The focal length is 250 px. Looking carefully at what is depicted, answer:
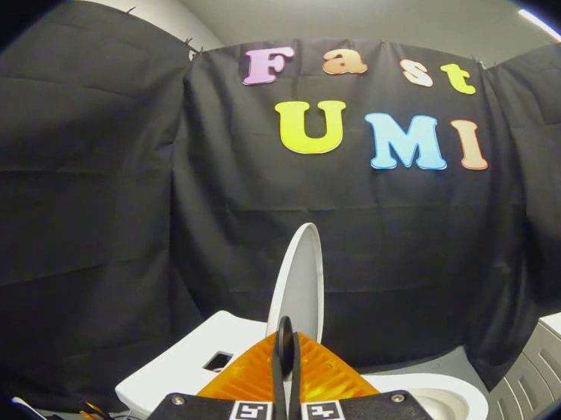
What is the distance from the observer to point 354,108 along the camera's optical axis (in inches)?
39.98

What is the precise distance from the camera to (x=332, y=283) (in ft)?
3.009

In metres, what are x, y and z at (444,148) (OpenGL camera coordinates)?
(0.736, 0.342, -0.922)

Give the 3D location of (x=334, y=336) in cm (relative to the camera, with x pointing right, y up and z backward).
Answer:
(22.7, -61.0, -89.7)

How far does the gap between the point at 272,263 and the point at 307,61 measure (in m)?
1.181

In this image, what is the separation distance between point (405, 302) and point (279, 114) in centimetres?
110.1

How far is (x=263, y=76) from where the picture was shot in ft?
3.651

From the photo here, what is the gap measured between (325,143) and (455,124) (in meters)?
0.679

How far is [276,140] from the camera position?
1.047 m

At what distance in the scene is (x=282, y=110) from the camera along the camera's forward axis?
3.511 feet

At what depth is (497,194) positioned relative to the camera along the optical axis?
2.762 feet

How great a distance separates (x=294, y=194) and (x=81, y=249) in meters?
0.823

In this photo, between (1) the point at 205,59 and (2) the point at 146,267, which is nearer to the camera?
(2) the point at 146,267

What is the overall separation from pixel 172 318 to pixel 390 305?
0.912 m

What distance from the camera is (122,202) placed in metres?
0.781

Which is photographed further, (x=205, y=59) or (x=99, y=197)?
(x=205, y=59)

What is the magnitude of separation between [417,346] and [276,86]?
1.605 metres

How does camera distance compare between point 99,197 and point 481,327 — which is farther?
point 481,327

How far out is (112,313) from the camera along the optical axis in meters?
0.617

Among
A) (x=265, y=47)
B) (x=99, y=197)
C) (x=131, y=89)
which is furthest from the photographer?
(x=265, y=47)

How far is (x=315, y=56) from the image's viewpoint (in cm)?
109.2

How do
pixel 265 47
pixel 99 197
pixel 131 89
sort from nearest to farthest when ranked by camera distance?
pixel 99 197 → pixel 131 89 → pixel 265 47

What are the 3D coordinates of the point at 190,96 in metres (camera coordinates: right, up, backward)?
(-0.474, 0.693, -1.121)
